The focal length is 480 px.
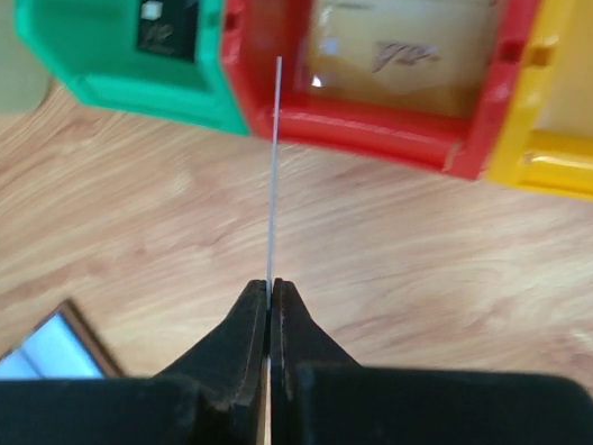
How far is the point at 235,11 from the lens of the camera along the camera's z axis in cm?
20.2

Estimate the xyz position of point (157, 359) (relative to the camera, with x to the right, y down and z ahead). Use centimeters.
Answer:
(-11.1, 10.9, 37.7)

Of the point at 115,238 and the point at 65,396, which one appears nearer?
the point at 65,396

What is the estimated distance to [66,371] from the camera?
402 millimetres

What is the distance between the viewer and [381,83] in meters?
0.26

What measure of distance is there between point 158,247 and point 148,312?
0.188 feet

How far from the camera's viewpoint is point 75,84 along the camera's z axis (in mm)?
280

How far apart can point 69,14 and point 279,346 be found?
254mm

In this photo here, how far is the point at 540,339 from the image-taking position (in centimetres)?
27.8

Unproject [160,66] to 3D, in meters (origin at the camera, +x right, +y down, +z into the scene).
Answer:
(-0.087, -0.098, 0.301)

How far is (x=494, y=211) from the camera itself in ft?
0.88

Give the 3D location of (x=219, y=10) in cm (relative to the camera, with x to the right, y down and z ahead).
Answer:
(-3.3, -9.0, 20.5)

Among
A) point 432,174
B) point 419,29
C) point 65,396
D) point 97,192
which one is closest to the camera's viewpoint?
point 65,396

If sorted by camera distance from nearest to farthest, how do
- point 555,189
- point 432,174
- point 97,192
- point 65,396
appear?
point 65,396 < point 555,189 < point 432,174 < point 97,192

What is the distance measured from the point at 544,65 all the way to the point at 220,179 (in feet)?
0.66

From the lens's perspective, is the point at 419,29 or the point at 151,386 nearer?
the point at 151,386

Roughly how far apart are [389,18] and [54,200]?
28.1 centimetres

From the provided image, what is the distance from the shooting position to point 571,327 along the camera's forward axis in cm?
27.1

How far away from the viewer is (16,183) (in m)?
0.38

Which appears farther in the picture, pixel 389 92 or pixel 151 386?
pixel 389 92

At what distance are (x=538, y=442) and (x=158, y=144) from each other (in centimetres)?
32.2

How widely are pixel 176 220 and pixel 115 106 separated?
89mm

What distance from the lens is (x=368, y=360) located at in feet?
1.04
